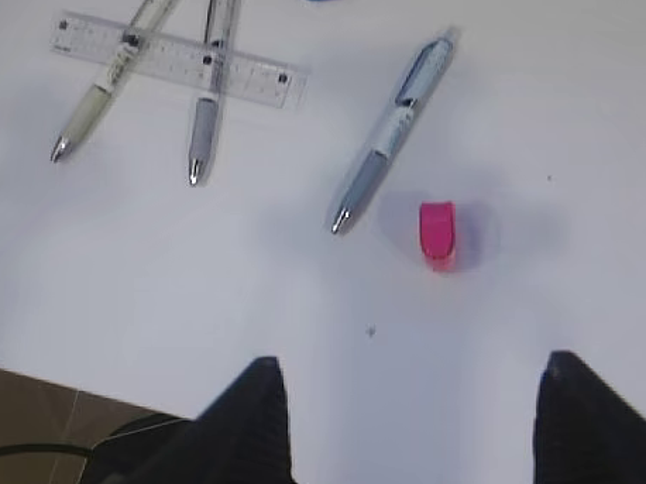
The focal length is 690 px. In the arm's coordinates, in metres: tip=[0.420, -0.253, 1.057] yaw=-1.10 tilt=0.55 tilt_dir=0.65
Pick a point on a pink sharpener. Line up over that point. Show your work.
Pink sharpener: at (436, 216)
Spot straight below the gripper: (452, 328)
Error right in the image ≈ -0.007 m
Error up in the image ≈ 0.061 m
Image right, in the arm's axes = (cos(yaw), sin(yaw)) = (cos(-1.10), sin(-1.10)) = (0.454, -0.891)
Image up, in the arm's axes = (-sin(yaw), cos(yaw)) = (0.891, 0.454)
Move = error right × image right + error up × image up = -0.007 × (0.454, -0.891) + 0.061 × (0.891, 0.454) = (0.051, 0.034) m
Target = tip + move = (0.420, -0.253) + (0.051, 0.034) = (0.471, -0.219) m
Distance to move = √(0.051² + 0.034²) = 0.061 m
Already lined up (within 0.02 m)? 0.061 ≥ 0.02, so no
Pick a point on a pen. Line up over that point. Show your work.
Pen: at (430, 64)
Spot straight below the gripper: (452, 328)
Error right in the image ≈ -0.011 m
Error up in the image ≈ 0.159 m
Image right, in the arm's axes = (cos(yaw), sin(yaw)) = (cos(-1.10), sin(-1.10)) = (0.454, -0.891)
Image up, in the arm's axes = (-sin(yaw), cos(yaw)) = (0.891, 0.454)
Move = error right × image right + error up × image up = -0.011 × (0.454, -0.891) + 0.159 × (0.891, 0.454) = (0.137, 0.082) m
Target = tip + move = (0.420, -0.253) + (0.137, 0.082) = (0.557, -0.171) m
Distance to move = √(0.137² + 0.082²) = 0.160 m
Already lined up (within 0.02 m)? 0.160 ≥ 0.02, so no
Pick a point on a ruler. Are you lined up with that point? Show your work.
Ruler: at (86, 37)
Spot straight below the gripper: (452, 328)
Error right in the image ≈ -0.234 m
Error up in the image ≈ 0.189 m
Image right, in the arm's axes = (cos(yaw), sin(yaw)) = (cos(-1.10), sin(-1.10)) = (0.454, -0.891)
Image up, in the arm's axes = (-sin(yaw), cos(yaw)) = (0.891, 0.454)
Move = error right × image right + error up × image up = -0.234 × (0.454, -0.891) + 0.189 × (0.891, 0.454) = (0.062, 0.294) m
Target = tip + move = (0.420, -0.253) + (0.062, 0.294) = (0.482, 0.041) m
Distance to move = √(0.062² + 0.294²) = 0.300 m
Lined up (within 0.02 m)? 0.300 ≥ 0.02, so no
